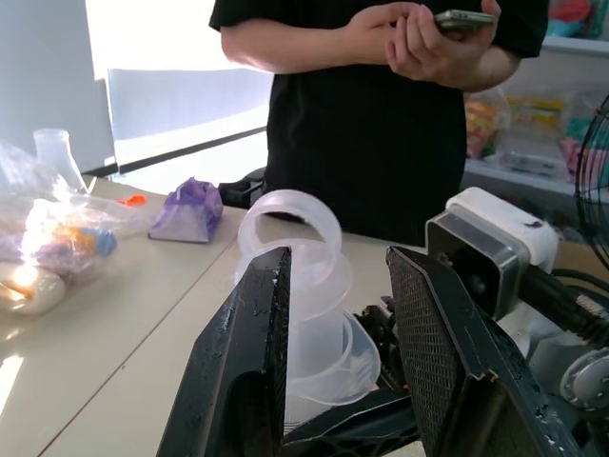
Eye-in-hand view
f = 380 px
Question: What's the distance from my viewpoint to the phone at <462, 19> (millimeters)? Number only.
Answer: 404

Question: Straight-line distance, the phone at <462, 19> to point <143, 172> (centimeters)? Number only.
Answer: 93.4

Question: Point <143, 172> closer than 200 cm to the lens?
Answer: Yes

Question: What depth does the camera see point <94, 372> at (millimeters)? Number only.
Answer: 355

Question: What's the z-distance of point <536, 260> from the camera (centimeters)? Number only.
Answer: 14.0

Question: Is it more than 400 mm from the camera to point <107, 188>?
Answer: Yes

